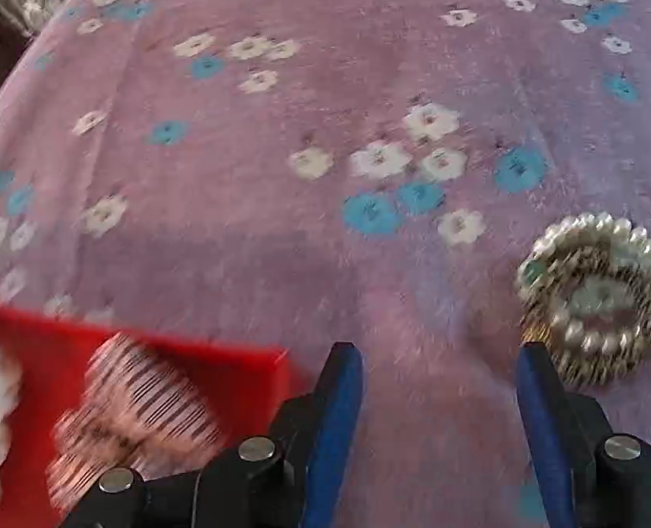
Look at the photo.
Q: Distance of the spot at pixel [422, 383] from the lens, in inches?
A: 7.4 inches
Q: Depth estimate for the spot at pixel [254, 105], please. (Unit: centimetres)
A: 26.3 centimetres
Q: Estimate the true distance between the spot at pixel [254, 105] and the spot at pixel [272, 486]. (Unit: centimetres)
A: 22.6 centimetres
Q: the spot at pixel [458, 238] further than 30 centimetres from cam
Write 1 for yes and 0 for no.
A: 0
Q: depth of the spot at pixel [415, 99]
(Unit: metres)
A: 0.252 metres
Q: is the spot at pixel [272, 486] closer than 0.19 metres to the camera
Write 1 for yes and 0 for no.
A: 1
